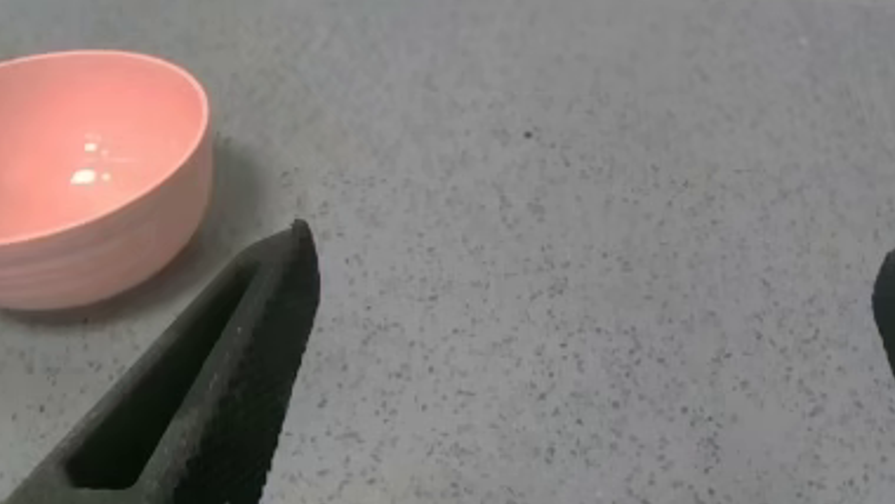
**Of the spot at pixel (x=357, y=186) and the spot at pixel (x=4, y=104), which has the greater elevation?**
the spot at pixel (x=4, y=104)

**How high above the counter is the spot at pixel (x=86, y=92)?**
55 millimetres

